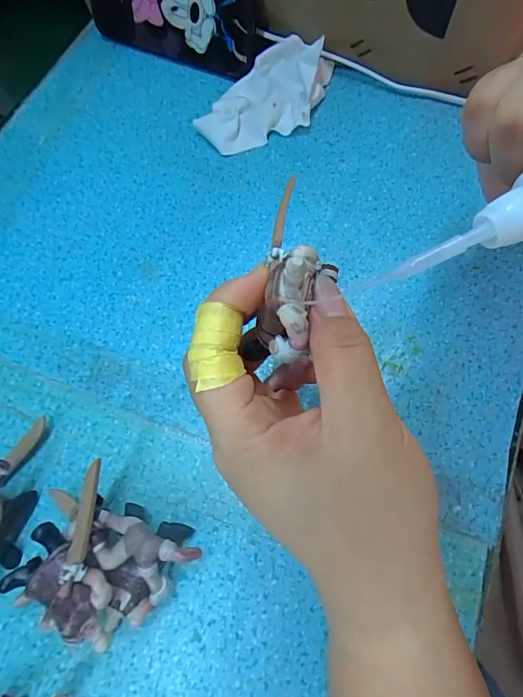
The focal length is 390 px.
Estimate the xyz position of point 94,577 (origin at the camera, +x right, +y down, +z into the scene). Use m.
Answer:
(-0.078, 0.107, 0.192)

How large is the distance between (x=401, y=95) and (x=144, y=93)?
213 mm

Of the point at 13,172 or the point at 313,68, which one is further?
the point at 13,172

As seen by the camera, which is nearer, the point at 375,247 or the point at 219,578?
the point at 219,578

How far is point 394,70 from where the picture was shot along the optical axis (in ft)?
0.969

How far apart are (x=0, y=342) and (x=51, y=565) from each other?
5.83 inches

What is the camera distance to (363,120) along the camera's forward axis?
0.984ft

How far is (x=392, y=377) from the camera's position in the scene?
0.235m

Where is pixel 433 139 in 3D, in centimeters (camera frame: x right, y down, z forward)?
(13.2, -16.1, 28.7)

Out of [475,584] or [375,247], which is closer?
[475,584]

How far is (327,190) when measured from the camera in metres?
0.281

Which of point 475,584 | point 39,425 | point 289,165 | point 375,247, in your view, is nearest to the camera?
point 475,584

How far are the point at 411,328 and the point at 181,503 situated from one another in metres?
0.174

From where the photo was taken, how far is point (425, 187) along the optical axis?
275mm

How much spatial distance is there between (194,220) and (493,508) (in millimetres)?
262

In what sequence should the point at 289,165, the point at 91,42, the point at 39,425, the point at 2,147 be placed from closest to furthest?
1. the point at 39,425
2. the point at 289,165
3. the point at 2,147
4. the point at 91,42

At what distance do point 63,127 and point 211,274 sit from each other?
0.191 metres

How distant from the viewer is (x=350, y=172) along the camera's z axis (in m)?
0.285

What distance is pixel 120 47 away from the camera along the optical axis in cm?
34.8

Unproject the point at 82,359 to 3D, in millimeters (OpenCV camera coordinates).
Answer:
(-114, 6, 258)

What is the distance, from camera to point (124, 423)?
243 millimetres

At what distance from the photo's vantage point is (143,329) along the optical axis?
0.856 ft

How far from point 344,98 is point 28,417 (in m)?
0.328
